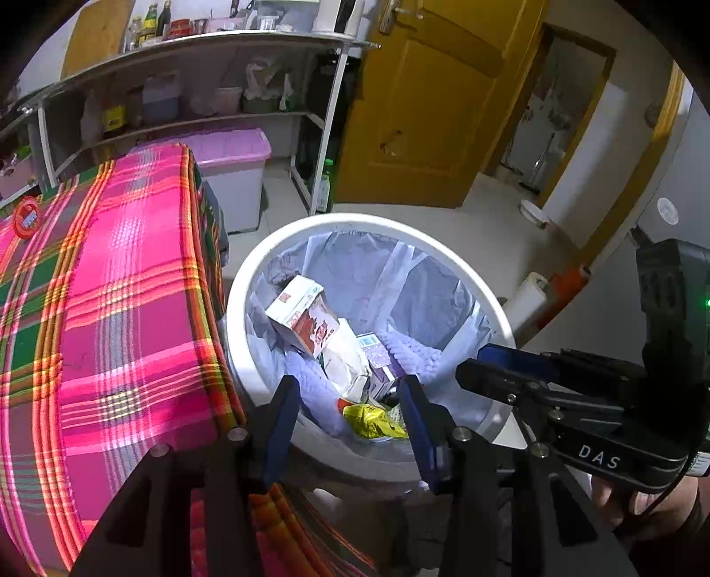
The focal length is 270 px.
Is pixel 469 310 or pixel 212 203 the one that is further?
pixel 212 203

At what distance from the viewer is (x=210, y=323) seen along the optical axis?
0.138 m

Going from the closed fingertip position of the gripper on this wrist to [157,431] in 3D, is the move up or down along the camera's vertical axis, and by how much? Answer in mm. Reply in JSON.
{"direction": "down", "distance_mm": 20}

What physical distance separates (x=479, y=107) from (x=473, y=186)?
40.41 inches

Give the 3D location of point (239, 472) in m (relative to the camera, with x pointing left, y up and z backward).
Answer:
(0.031, -0.044, -0.060)

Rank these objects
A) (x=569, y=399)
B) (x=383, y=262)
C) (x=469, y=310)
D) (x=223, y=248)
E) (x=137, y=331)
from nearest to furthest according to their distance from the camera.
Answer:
1. (x=569, y=399)
2. (x=137, y=331)
3. (x=469, y=310)
4. (x=383, y=262)
5. (x=223, y=248)

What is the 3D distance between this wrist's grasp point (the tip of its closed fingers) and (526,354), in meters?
0.113

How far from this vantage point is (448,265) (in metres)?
0.276

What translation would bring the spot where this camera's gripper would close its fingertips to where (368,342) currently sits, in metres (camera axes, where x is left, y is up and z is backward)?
(-0.020, -0.003, -0.190)

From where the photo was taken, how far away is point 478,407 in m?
0.199

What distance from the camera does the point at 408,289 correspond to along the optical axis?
31.5 cm

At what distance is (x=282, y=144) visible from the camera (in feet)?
3.670

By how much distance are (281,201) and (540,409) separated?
1.211 m

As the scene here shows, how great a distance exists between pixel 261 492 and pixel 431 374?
0.233 metres

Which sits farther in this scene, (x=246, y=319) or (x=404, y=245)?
(x=404, y=245)

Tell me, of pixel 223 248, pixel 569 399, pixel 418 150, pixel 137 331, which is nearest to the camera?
pixel 569 399

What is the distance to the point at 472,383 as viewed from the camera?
0.137 meters

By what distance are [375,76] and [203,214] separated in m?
0.879

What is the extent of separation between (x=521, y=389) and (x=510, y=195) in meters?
2.666

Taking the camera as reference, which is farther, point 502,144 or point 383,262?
point 502,144

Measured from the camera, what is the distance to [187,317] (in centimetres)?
13.0

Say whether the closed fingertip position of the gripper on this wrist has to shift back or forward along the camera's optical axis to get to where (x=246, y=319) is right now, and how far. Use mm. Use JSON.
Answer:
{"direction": "forward", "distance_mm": 40}

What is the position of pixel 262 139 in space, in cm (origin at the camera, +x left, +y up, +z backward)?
(31.2, 59.4, -77.4)

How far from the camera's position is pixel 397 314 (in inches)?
13.53

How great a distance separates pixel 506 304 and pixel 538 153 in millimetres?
2889

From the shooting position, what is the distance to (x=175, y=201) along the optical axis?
0.190m

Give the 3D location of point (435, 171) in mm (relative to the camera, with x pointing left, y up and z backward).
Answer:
(-414, 692, -1191)
